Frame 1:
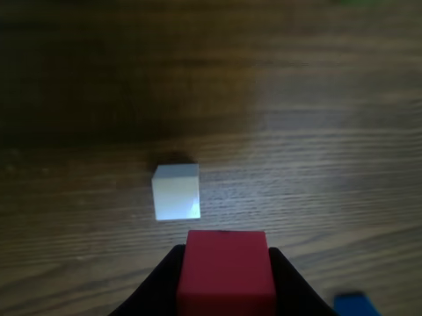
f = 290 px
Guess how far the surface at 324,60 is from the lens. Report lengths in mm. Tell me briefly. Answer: About 172 millimetres.
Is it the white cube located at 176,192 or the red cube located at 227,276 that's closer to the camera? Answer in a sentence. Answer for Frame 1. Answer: The red cube is in front.
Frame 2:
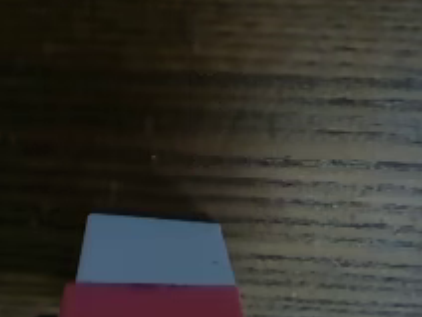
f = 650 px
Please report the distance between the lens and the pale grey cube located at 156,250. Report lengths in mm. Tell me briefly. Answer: Roughly 111 millimetres from the viewpoint.
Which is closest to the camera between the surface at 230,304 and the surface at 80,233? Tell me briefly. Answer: Going with the surface at 230,304.
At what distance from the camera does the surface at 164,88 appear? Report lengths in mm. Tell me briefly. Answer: About 118 millimetres.
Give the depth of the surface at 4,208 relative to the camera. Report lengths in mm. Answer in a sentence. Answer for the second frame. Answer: It's 121 millimetres away.
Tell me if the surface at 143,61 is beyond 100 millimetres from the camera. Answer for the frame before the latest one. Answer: Yes.
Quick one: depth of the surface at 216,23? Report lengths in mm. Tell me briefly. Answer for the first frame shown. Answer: 165 millimetres from the camera.
